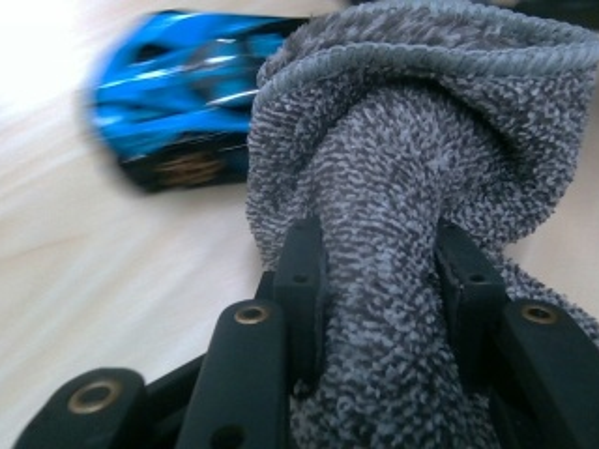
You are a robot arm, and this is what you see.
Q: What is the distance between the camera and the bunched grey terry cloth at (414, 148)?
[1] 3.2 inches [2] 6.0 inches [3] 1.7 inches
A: [1] 3.2 inches
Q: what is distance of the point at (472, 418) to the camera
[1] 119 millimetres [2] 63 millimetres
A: [2] 63 millimetres
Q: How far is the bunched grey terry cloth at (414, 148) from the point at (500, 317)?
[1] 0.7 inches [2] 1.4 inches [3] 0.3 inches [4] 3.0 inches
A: [2] 1.4 inches
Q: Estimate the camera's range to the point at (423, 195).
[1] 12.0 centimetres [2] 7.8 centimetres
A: [2] 7.8 centimetres
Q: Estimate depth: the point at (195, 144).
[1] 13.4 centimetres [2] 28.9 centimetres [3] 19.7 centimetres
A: [1] 13.4 centimetres
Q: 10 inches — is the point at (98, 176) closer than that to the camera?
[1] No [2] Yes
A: [2] Yes
